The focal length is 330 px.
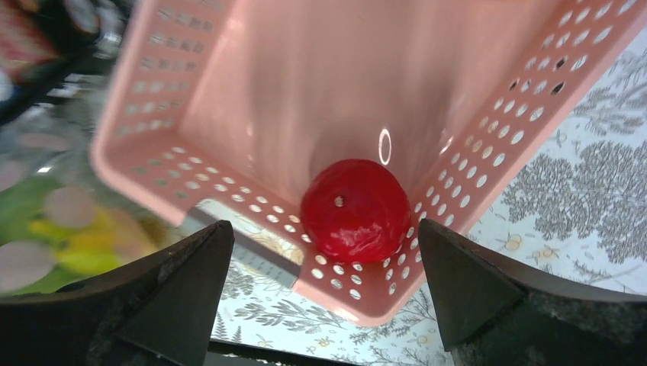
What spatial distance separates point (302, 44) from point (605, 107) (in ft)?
0.73

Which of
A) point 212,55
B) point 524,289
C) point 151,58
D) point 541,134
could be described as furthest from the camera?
point 212,55

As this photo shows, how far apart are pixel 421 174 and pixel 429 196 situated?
27 mm

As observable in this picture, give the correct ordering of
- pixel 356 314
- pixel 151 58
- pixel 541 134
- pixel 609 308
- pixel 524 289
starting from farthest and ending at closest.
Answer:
pixel 356 314 → pixel 151 58 → pixel 541 134 → pixel 524 289 → pixel 609 308

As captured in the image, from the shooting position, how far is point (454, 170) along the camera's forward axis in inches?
8.90

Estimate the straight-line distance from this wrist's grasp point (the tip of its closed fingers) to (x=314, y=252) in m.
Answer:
0.09

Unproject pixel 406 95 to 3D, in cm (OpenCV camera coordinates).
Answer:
(5.9, -6.7, 24.4)

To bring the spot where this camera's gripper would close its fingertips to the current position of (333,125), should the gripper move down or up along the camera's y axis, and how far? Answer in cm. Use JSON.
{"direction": "up", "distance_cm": 6.6}

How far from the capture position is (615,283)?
0.906 ft

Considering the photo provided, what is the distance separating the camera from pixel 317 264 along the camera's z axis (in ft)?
0.74

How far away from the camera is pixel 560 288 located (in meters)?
0.07

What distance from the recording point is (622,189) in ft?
0.82

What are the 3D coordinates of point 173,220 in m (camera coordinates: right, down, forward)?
(-0.093, 0.021, 0.200)

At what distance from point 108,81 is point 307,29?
0.542ft

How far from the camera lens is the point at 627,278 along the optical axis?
274 millimetres

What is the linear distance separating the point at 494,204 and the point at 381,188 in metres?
0.12

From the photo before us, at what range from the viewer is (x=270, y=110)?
0.26 m

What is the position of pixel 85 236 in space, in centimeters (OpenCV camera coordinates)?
(-14.3, 3.0, 19.3)

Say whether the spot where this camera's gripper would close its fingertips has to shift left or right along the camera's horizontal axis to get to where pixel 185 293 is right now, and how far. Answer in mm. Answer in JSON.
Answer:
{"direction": "left", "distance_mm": 43}

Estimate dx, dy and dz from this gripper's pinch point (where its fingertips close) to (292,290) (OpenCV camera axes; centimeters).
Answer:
(-2.1, 4.7, 5.9)

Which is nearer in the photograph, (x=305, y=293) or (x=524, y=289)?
(x=524, y=289)

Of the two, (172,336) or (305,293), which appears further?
(305,293)

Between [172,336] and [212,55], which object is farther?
[212,55]

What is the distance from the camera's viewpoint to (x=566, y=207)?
25.9cm

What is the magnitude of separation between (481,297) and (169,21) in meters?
0.20

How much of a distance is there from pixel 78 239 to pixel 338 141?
0.18 m

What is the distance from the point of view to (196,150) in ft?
0.86
